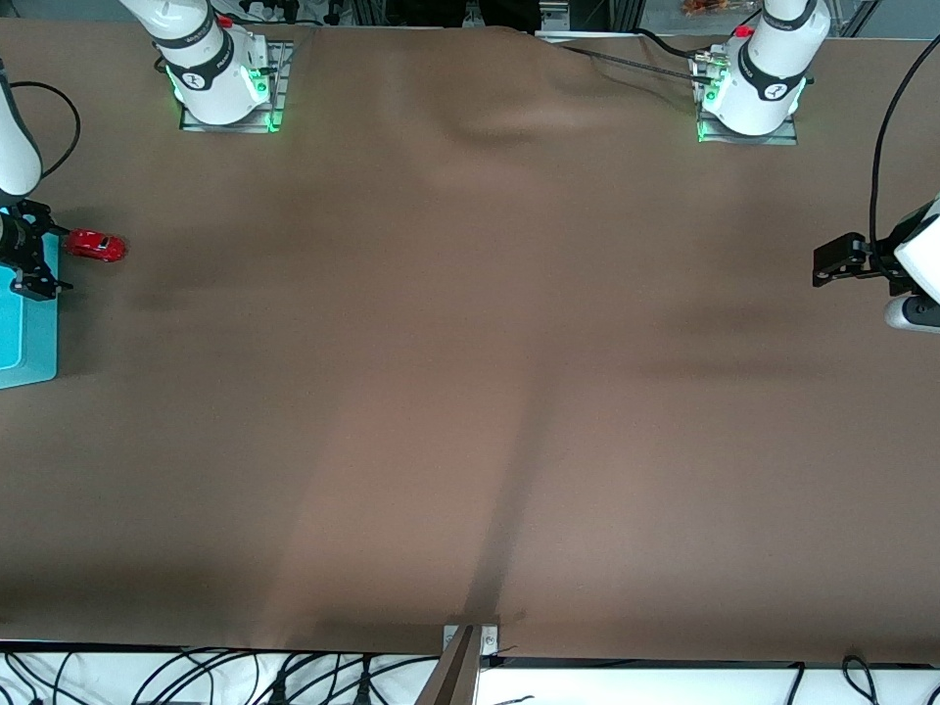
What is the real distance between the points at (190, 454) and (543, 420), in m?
0.586
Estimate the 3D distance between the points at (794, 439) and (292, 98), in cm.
112.8
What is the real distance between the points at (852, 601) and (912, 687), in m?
0.139
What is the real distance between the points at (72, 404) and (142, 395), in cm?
11.7
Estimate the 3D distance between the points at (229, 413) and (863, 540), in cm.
104.4
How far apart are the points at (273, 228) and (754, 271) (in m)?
0.882
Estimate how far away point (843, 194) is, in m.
1.204
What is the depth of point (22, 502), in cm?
103.0
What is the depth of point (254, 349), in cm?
110.6
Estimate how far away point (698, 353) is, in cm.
110.5
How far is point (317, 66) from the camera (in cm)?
130.1
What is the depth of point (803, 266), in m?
1.152
